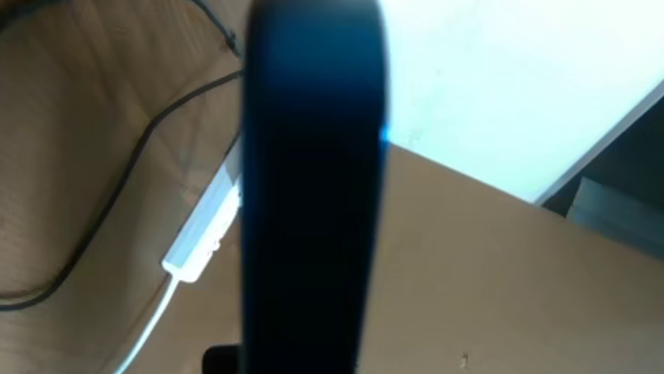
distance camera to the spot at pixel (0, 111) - 25 centimeters.
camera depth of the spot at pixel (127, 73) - 34 centimeters.
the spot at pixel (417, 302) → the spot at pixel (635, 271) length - 36 centimeters.
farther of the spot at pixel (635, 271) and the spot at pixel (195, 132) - The spot at pixel (635, 271).
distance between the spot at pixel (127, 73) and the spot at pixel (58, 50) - 7 centimeters.
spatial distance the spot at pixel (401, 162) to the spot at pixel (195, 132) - 59 centimeters.
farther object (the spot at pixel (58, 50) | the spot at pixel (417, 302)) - The spot at pixel (417, 302).
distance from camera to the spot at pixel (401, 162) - 99 centimeters.
